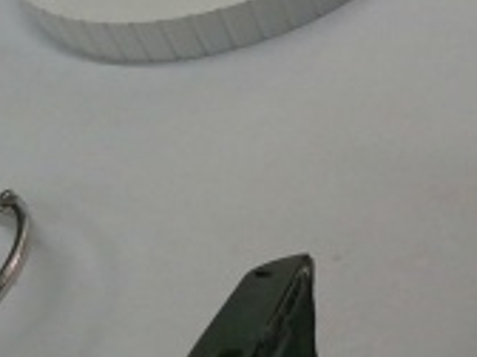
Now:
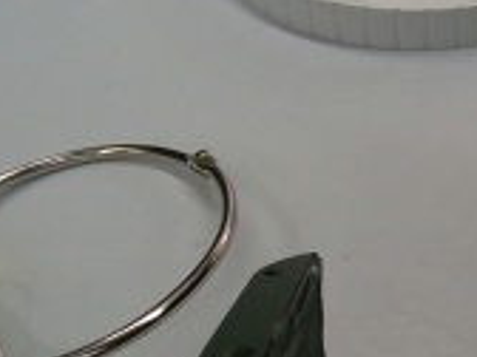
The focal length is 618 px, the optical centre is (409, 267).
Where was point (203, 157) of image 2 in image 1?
[6, 196]
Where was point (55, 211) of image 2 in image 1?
out of view
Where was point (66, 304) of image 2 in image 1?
out of view
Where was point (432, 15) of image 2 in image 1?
[227, 13]
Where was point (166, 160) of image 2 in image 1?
out of view
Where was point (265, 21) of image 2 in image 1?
[79, 58]
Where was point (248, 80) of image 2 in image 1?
[64, 117]
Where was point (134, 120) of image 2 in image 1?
out of view
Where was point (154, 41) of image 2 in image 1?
out of view
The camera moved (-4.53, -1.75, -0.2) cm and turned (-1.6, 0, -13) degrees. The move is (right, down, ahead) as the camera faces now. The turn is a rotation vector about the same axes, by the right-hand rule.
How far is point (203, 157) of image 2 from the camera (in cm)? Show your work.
Same point in image 1: (6, 196)
Lens distortion: small
Without the rotation = (6, 196) rotated by (1.6, 0, 13) degrees = (32, 89)
Shift in x = 32 - 203 = -171 px
Pixels from centre = 32 - 409 = -377 px
Depth = (focal length * move right - pixels from centre * move ahead) / shift = (618 * (-4.53) - (-377) * (-0.2)) / (-171) = (-2799.54 - 75.4) / (-171) = -2874.94 / (-171) = 16.8 cm
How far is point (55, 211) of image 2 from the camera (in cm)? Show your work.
Same point in image 1: out of view, so can't triangulate
Estimated depth ≈ 17.1 cm
